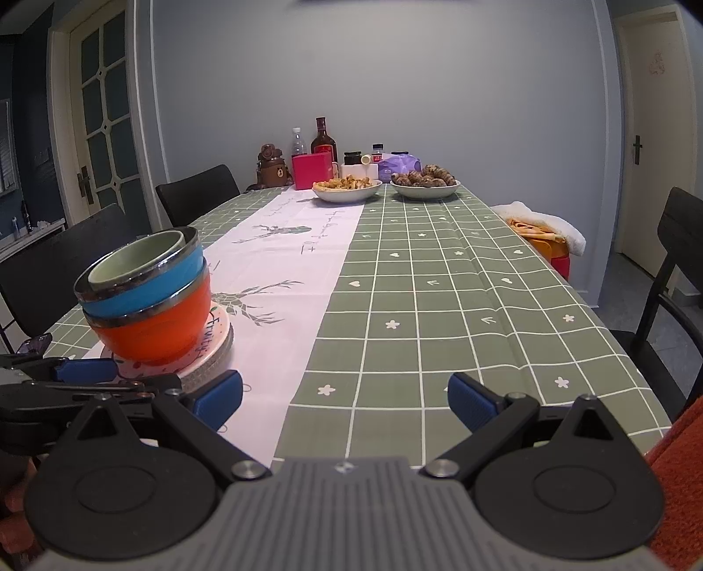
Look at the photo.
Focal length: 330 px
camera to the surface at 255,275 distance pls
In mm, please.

466mm

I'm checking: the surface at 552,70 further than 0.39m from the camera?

Yes

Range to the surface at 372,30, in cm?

95.7cm

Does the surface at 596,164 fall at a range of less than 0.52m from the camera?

No

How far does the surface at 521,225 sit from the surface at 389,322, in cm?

91.3cm

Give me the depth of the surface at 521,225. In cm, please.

100.2cm

